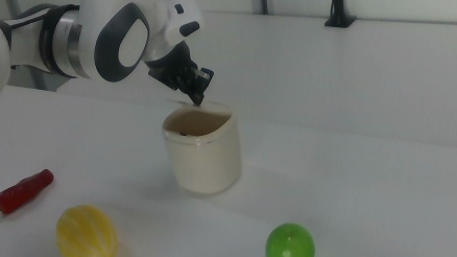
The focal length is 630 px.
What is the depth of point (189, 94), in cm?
113.8
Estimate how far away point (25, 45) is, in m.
0.878
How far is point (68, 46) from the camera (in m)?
0.868
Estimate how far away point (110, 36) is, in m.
0.855
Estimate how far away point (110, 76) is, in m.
0.881
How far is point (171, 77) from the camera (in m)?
1.089
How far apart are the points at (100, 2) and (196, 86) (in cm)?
29.3
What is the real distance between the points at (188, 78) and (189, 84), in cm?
2.6
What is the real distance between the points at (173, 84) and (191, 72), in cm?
6.3
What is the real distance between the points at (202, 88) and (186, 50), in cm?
7.9
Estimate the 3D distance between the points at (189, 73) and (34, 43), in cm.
26.3
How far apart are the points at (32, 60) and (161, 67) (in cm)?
20.5
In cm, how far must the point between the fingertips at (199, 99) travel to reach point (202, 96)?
1.7
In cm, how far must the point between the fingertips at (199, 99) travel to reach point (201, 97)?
2.2
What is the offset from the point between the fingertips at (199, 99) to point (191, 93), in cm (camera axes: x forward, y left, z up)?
-4.4, 1.1, 0.7
